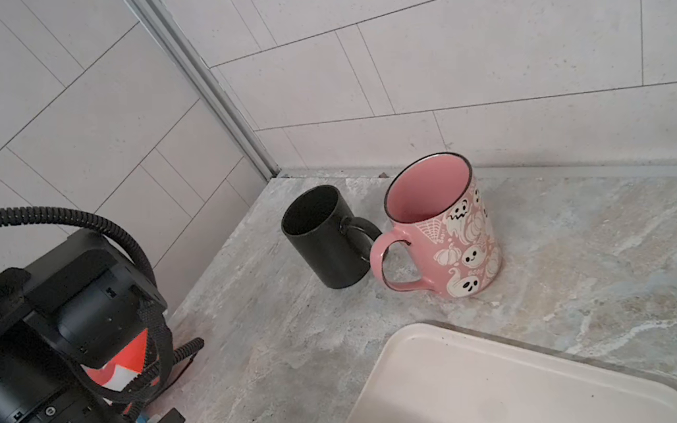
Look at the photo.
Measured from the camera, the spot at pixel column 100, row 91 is 73.2 centimeters away.
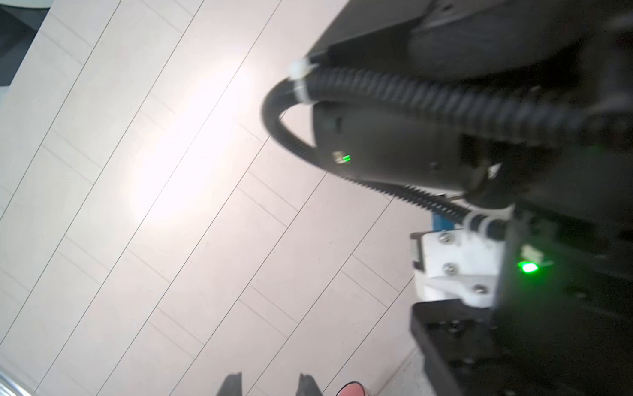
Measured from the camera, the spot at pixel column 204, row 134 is 55.3 centimeters away.
